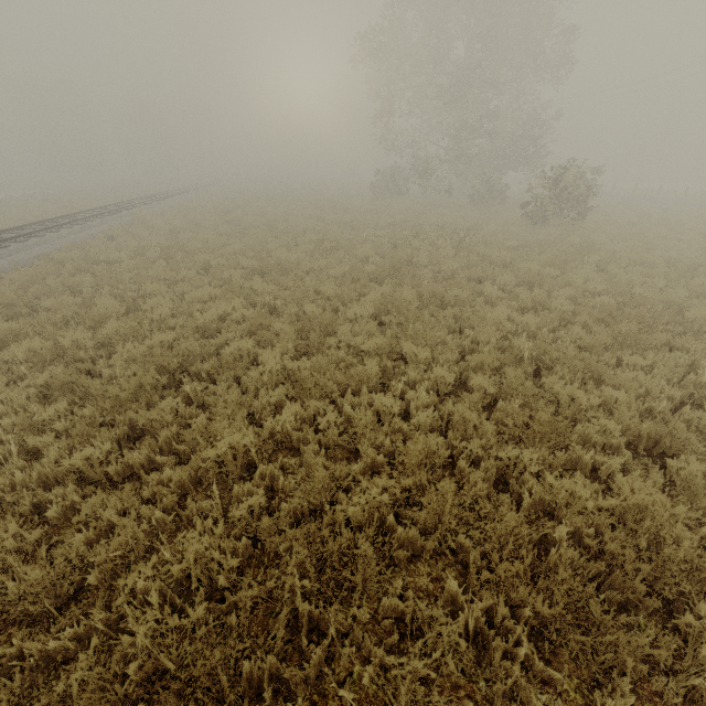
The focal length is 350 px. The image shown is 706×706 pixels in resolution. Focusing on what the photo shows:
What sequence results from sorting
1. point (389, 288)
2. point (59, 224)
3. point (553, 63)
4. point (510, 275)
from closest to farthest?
point (389, 288) < point (510, 275) < point (59, 224) < point (553, 63)

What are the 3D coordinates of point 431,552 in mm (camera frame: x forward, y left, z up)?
(3436, -768, -1938)

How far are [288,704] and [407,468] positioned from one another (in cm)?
227

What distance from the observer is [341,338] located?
287 inches

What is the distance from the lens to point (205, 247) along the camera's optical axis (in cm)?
1331

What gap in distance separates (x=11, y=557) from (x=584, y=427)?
640cm

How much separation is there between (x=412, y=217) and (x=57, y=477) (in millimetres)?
21316

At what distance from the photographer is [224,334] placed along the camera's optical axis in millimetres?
7355

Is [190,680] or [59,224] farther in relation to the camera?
[59,224]

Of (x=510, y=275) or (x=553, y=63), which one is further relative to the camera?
(x=553, y=63)

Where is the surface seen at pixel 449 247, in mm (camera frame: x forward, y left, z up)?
(12867, -3518, 3840)

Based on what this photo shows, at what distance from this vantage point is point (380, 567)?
132 inches

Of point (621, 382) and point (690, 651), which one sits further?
point (621, 382)

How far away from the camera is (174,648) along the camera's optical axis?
273cm

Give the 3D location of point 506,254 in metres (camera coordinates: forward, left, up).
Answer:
(12.55, -5.47, 3.51)

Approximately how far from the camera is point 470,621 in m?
2.74

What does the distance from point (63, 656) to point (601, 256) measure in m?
16.8

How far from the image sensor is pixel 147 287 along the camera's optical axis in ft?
30.2

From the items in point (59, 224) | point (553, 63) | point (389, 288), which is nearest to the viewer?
point (389, 288)

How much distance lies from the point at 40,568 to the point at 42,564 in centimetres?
13

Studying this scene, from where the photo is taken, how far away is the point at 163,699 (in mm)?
2436

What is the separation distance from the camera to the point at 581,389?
17.5 ft
